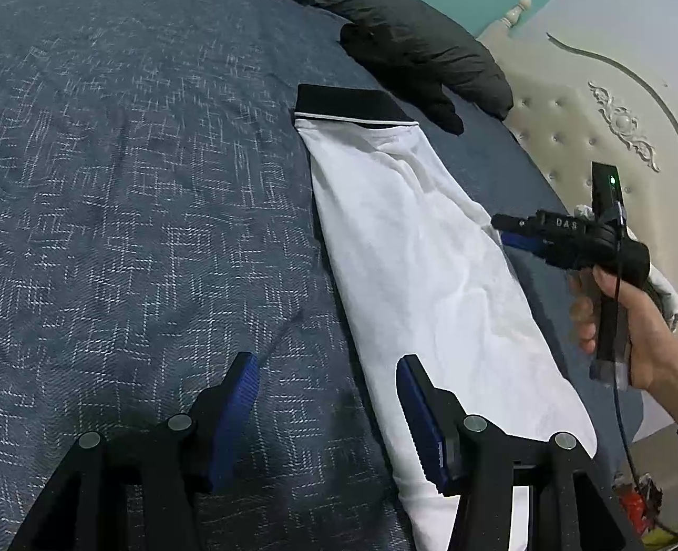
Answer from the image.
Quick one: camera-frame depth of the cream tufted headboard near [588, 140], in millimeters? 758 millimeters
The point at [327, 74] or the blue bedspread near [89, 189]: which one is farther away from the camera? the point at [327, 74]
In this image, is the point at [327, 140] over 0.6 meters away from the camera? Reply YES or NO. NO
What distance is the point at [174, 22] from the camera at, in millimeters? 241 millimeters
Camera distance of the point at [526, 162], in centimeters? 86.9 centimeters
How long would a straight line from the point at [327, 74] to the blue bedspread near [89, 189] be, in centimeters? 33.7 centimeters
